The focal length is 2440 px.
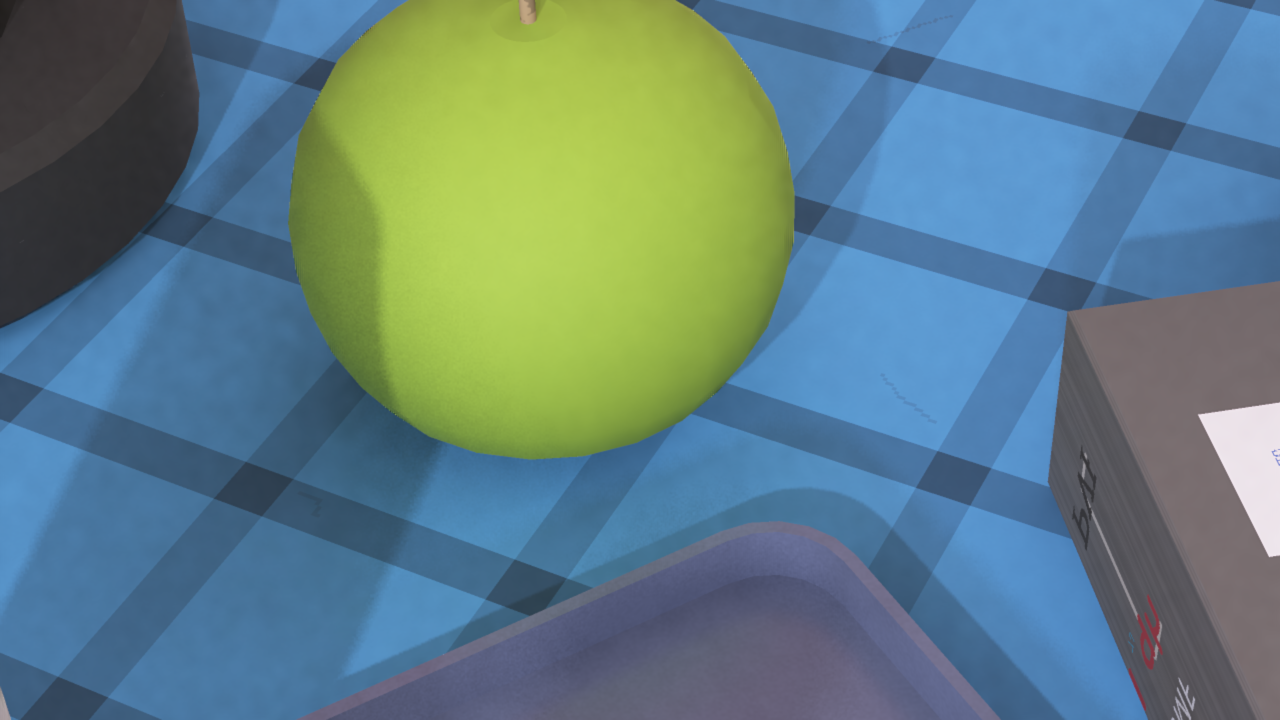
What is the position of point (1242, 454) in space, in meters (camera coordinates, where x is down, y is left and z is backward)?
(0.014, -0.086, -0.350)

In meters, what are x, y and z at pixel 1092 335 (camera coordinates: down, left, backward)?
(-0.004, -0.068, -0.369)

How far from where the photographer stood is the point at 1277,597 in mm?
330

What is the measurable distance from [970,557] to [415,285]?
100mm

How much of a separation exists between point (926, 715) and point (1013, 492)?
0.05m

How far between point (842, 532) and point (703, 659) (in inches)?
1.45

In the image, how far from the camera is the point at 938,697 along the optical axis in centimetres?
35.9

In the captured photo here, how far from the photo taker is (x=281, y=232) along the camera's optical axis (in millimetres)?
455

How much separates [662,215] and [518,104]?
0.03m

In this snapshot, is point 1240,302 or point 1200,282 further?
point 1200,282

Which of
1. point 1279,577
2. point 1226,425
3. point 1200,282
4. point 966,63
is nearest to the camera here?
point 1279,577

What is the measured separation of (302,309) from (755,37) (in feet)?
0.38

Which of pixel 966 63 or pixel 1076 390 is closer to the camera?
pixel 1076 390

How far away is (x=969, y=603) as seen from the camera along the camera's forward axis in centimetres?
38.2

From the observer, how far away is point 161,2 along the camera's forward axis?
17.84 inches

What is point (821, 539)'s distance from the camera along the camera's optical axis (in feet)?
1.23

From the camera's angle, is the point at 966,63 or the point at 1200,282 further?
the point at 966,63

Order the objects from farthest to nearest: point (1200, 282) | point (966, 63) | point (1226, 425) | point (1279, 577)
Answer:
point (966, 63), point (1200, 282), point (1226, 425), point (1279, 577)

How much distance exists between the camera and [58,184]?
0.42 meters

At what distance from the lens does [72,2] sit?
0.45 meters

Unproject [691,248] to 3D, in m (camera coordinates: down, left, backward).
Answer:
(-0.017, -0.008, -0.365)

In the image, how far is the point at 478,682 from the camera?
365mm

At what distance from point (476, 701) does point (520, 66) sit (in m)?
0.10
